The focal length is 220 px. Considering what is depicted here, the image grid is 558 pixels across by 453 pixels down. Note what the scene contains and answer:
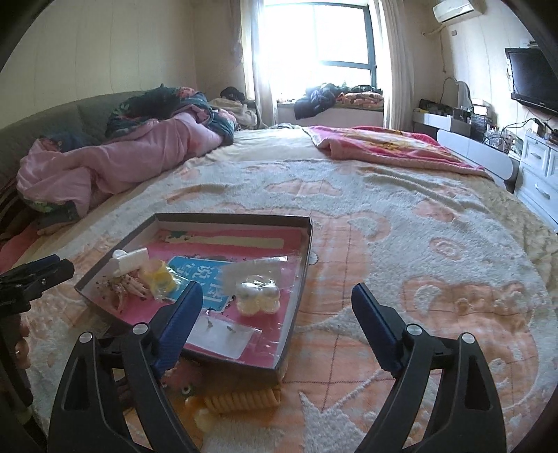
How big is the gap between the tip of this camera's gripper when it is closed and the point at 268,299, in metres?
0.07

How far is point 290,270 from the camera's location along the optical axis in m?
0.27

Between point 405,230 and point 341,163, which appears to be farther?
point 341,163

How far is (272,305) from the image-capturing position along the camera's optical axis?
0.20 m

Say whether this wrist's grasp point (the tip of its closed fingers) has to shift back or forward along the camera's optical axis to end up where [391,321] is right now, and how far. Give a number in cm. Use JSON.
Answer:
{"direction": "back", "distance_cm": 5.2}

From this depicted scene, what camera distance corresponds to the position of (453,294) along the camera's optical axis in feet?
0.63

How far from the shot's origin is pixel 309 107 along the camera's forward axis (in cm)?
236.9

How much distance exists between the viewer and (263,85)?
2156mm

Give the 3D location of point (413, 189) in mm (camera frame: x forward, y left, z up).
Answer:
(459, -348, 100)

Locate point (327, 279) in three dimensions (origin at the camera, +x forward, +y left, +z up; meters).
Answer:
(0.255, -0.063, -0.063)

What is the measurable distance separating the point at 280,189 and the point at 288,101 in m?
2.56

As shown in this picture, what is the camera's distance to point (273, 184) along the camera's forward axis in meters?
0.53

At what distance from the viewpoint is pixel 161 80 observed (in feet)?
5.48

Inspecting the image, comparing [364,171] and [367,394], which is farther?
[364,171]

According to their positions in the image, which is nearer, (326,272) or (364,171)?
(326,272)

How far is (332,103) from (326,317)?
2773 millimetres

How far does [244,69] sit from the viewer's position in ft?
6.84

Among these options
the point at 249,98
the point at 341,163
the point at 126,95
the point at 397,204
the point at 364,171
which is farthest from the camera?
the point at 249,98

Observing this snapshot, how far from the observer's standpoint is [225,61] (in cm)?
212.7

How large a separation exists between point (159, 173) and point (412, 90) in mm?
2960

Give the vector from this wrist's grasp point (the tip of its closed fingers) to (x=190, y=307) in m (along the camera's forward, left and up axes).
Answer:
(-0.033, 0.045, -0.003)

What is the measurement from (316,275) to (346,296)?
4.9 centimetres

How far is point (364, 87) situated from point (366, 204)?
2861 mm

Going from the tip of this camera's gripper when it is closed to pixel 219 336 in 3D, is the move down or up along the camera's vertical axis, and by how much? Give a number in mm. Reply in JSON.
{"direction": "down", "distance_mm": 65}

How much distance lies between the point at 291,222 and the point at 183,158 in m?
0.72

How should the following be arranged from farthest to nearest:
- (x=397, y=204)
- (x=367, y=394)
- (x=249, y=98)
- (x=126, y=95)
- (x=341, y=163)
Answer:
(x=249, y=98), (x=126, y=95), (x=341, y=163), (x=397, y=204), (x=367, y=394)

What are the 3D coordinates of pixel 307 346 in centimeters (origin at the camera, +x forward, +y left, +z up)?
(18.0, -2.9, -11.1)
